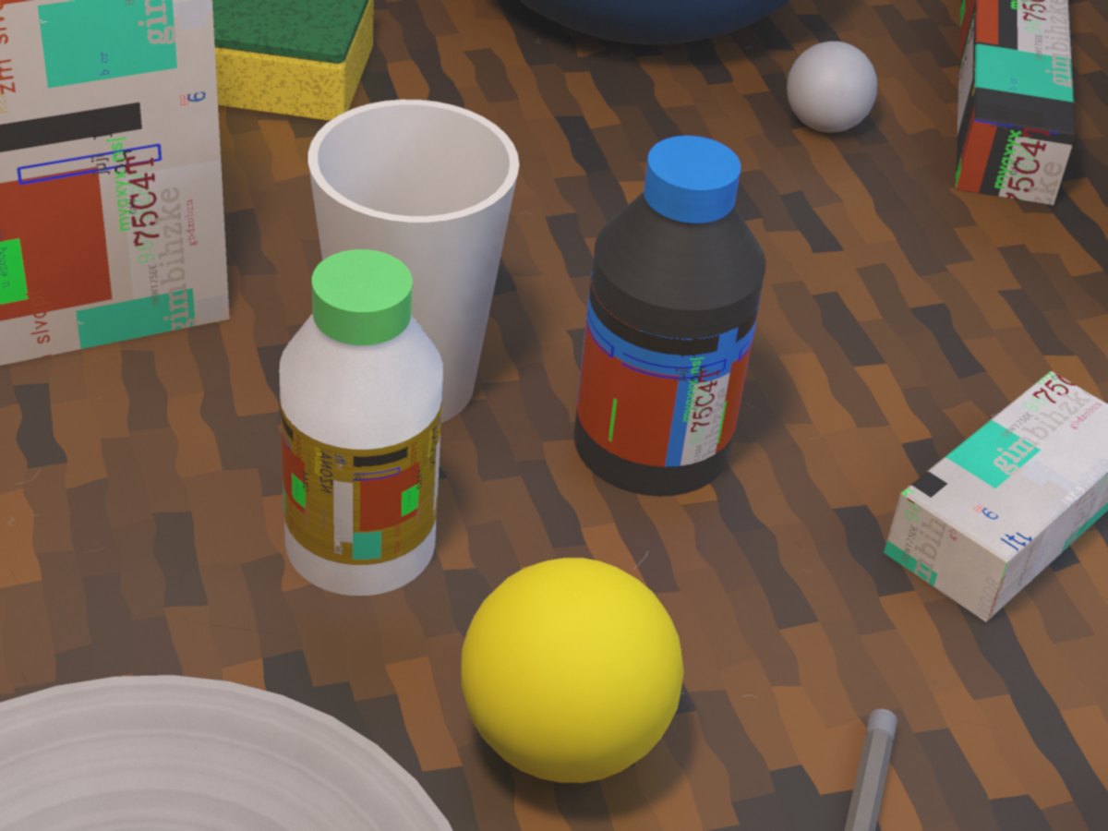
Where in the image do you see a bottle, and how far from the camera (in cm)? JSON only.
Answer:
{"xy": [669, 326], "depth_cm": 61.8}

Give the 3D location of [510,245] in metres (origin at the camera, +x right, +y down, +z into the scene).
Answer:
(-0.018, -0.070, 0.771)

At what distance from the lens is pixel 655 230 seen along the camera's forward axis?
612 mm

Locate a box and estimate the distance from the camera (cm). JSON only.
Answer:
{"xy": [1006, 498], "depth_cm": 63.9}

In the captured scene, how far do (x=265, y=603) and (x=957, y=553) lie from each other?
0.231 metres

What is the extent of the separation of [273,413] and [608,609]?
19.6 cm

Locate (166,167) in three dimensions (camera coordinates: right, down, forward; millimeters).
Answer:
(-137, -87, 666)

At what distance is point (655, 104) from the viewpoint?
0.855 metres

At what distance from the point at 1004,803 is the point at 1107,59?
459mm

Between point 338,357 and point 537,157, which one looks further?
point 537,157

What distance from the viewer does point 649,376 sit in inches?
24.94

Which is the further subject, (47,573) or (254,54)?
(254,54)

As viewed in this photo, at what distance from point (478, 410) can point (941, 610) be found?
0.182 meters

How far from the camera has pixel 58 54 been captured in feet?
2.035

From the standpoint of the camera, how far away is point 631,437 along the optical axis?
2.147 feet

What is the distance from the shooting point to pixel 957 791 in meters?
0.586

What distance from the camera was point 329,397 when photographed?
1.877 ft

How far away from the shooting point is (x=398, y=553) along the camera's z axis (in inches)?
24.34

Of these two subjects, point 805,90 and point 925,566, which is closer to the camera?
point 925,566
